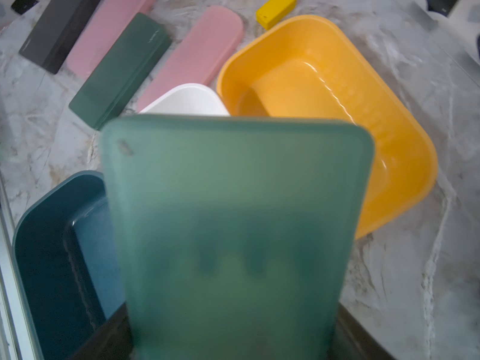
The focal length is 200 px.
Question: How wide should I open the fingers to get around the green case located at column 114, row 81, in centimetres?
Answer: 7.4 cm

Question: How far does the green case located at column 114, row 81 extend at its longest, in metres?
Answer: 0.192 m

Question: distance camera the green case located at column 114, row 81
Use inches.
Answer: 13.0 in

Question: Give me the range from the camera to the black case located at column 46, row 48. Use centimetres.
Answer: 36.5 cm

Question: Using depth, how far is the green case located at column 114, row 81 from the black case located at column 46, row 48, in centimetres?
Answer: 16.6 cm

